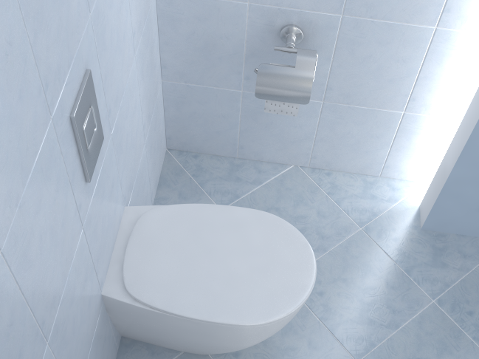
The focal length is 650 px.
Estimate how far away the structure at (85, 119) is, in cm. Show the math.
Opposite edges: (86, 69), (89, 182)
Real span ≈ 21.7 cm
Span in pixels = √((89 - 86)² + (182 - 69)²) = 113 px
Depth = focal length · real span / span in pixels = 650 · 21.7 / 113 = 124.8 cm
